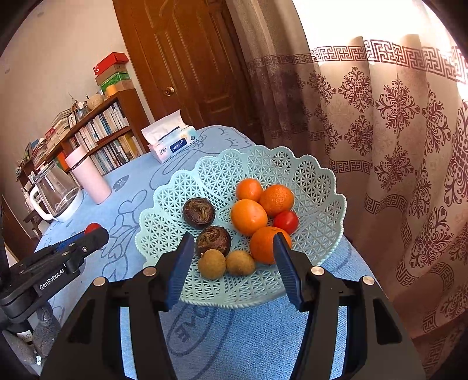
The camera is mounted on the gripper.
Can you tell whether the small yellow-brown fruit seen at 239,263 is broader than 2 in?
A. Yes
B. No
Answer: B
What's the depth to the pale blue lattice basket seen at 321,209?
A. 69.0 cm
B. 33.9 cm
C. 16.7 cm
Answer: C
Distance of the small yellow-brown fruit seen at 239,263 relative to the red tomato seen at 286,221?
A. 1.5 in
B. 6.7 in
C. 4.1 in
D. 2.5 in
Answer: D
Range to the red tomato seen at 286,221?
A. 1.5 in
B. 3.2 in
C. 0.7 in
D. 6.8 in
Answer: D
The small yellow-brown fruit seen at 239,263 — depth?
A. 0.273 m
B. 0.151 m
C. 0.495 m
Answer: B
